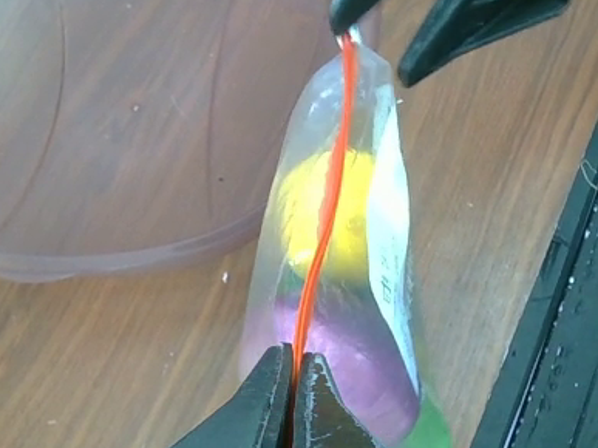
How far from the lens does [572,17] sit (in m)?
0.54

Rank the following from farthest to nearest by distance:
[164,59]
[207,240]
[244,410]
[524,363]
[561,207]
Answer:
1. [164,59]
2. [561,207]
3. [524,363]
4. [207,240]
5. [244,410]

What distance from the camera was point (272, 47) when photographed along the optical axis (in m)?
0.56

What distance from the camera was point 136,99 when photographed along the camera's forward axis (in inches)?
21.64

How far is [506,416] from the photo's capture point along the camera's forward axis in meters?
0.44

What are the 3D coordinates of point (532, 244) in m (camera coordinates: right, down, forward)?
(0.189, 0.017, 0.477)

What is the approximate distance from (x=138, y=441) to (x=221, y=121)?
27.2 cm

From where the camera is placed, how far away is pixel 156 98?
54.8 centimetres

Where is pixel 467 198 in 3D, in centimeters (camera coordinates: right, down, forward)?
(13.9, -2.1, 49.4)

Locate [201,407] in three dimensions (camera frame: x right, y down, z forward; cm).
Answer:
(-7.4, 14.1, 45.8)

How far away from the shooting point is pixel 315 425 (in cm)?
9.3

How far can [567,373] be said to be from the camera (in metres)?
0.44

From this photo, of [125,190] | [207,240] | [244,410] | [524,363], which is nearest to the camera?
[244,410]

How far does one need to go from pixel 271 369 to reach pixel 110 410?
38.3 cm

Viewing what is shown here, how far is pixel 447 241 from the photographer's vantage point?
19.02 inches

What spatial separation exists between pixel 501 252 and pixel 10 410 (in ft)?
1.34

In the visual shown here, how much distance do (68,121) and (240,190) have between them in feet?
0.56

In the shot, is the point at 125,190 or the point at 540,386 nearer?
the point at 540,386

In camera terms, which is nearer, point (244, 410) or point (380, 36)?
point (244, 410)

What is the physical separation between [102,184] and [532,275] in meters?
0.36

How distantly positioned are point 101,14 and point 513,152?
0.40 meters

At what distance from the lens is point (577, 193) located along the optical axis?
48.8 cm

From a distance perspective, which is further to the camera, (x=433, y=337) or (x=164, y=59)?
(x=164, y=59)
